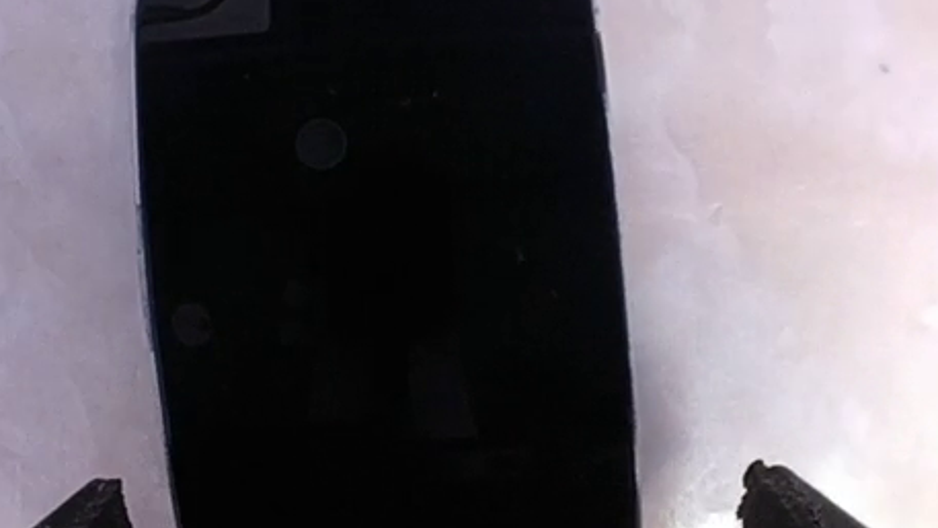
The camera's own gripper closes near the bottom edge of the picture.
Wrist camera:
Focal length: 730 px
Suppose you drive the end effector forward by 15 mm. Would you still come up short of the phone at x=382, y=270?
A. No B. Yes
B.
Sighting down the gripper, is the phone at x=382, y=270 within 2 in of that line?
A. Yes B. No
A.
